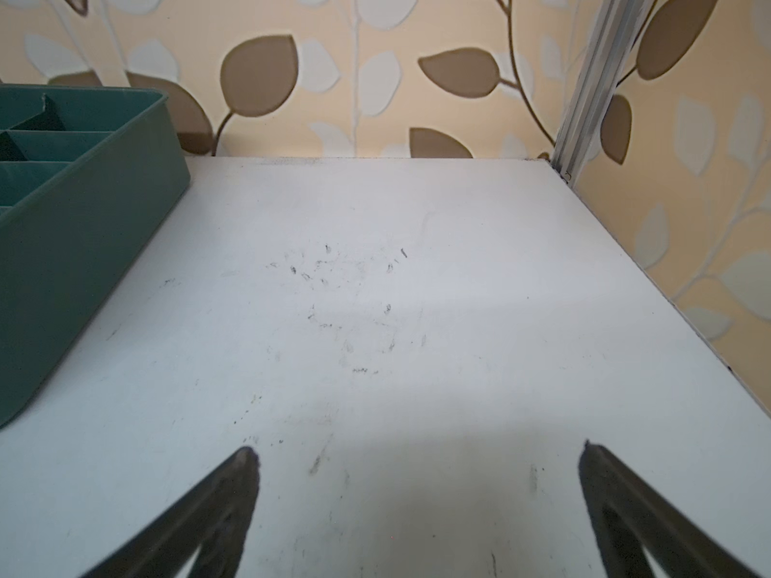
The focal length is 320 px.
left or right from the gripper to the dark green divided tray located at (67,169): left
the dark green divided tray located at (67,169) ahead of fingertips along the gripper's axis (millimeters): 151
